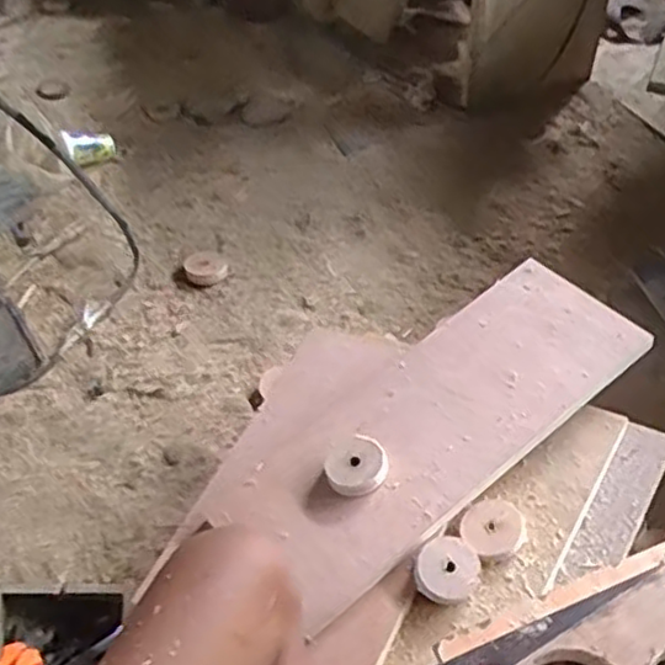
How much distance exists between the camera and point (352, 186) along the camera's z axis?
147.1cm

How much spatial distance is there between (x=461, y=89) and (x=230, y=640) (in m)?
1.214

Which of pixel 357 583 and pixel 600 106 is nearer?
pixel 357 583

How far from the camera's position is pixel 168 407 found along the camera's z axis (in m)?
1.167

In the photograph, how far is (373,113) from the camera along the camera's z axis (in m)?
1.602

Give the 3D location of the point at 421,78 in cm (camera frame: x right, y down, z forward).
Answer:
(17.8, -48.3, 164.0)

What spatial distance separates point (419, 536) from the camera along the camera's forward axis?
0.780m

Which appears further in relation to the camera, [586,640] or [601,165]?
[601,165]

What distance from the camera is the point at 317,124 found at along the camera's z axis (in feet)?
5.300

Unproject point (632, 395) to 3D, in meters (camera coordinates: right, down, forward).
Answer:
(0.416, 0.087, 1.087)

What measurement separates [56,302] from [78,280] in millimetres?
55

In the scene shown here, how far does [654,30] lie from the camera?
1.772 metres

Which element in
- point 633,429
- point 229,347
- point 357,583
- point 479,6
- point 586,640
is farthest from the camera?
point 479,6

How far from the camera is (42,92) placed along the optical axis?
1799mm

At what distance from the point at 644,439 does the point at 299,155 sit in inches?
36.25

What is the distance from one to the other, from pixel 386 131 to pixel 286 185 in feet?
0.745

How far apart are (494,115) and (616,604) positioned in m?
1.235

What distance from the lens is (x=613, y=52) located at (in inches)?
67.41

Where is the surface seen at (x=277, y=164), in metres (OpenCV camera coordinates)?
(-0.092, -0.294, 1.530)

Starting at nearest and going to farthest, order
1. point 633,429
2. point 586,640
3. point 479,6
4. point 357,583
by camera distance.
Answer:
point 586,640 < point 357,583 < point 633,429 < point 479,6

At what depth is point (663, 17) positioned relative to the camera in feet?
5.888

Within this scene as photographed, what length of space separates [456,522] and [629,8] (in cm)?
147.7

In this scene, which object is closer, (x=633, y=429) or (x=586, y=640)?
(x=586, y=640)
